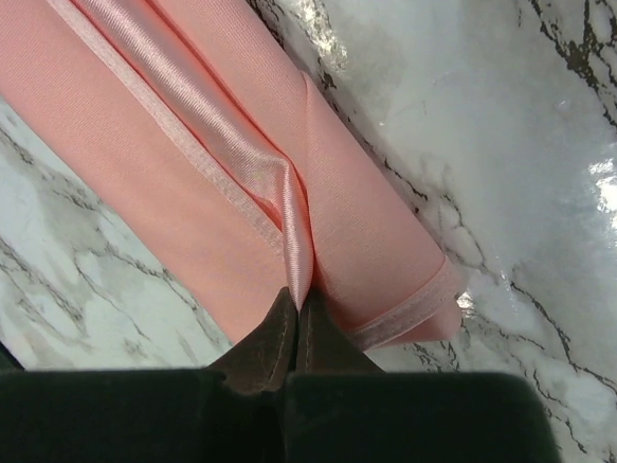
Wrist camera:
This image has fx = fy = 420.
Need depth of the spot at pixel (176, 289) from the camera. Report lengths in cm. 19.1cm.
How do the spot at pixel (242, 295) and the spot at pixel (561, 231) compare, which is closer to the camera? The spot at pixel (561, 231).
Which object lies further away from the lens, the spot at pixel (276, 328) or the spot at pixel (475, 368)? The spot at pixel (475, 368).
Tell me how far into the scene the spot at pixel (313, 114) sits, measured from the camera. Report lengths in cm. 11.7cm.
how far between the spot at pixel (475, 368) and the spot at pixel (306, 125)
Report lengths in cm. 10.1cm.
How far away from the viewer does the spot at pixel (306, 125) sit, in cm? 11.9cm.
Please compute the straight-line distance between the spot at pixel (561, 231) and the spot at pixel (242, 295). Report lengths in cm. 10.6cm.
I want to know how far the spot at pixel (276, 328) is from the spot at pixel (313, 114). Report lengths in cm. 5.9cm.
